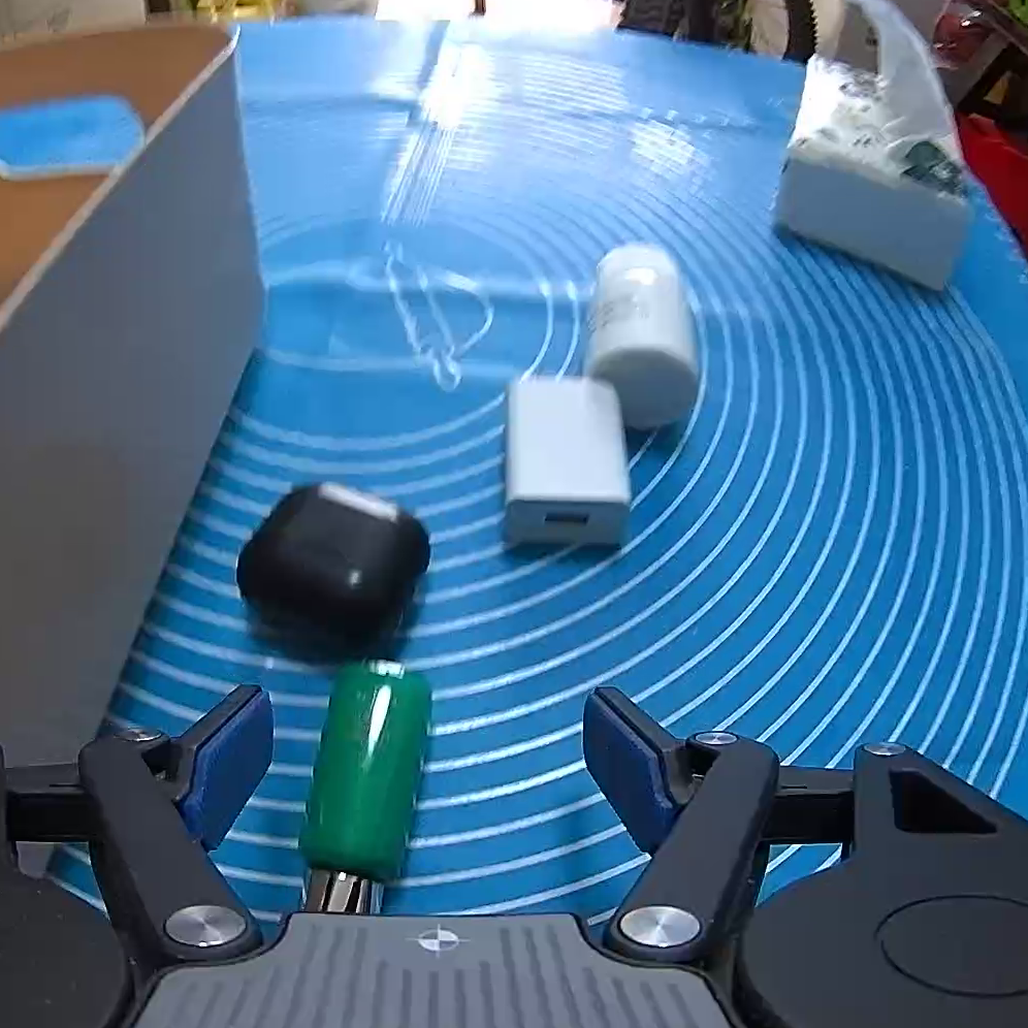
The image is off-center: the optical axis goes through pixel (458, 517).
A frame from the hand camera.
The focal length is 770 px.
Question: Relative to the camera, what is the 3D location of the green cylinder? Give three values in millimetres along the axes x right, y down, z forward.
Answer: (-18, 59, 180)

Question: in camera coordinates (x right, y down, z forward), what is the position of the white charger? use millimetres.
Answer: (37, -18, 224)

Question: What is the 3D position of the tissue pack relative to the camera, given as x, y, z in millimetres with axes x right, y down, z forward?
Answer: (197, -151, 290)

